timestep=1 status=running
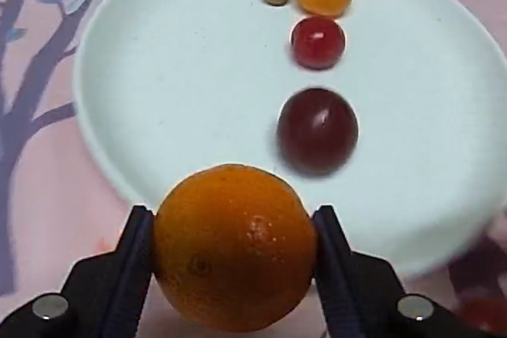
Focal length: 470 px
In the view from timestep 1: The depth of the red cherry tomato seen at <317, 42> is 10.5 inches.
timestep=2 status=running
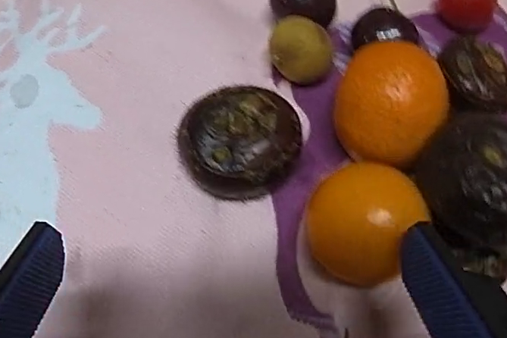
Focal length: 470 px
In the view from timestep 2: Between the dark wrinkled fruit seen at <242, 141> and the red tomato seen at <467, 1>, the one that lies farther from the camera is the red tomato.
